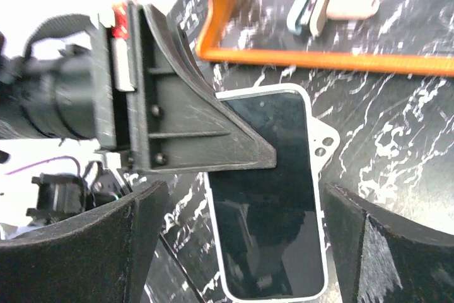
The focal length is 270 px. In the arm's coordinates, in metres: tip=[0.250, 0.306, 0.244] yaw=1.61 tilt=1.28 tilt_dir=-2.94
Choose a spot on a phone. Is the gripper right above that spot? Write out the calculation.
Phone: at (273, 252)
Spot straight below the gripper: (273, 199)
Error right in the image ≈ -0.009 m
Error up in the image ≈ -0.032 m
Image right, in the arm's axes = (cos(yaw), sin(yaw)) = (cos(1.61), sin(1.61)) = (-0.039, 0.999)
Image up, in the arm's axes = (-sin(yaw), cos(yaw)) = (-0.999, -0.039)
Move = error right × image right + error up × image up = -0.009 × (-0.039, 0.999) + (-0.032) × (-0.999, -0.039) = (0.032, -0.008) m
Goal = tip + move = (0.250, 0.306) + (0.032, -0.008) = (0.282, 0.298) m
Length of the move = √(0.032² + (-0.008)²) = 0.033 m
Lined up (within 0.02 m)? 0.033 ≥ 0.02, so no
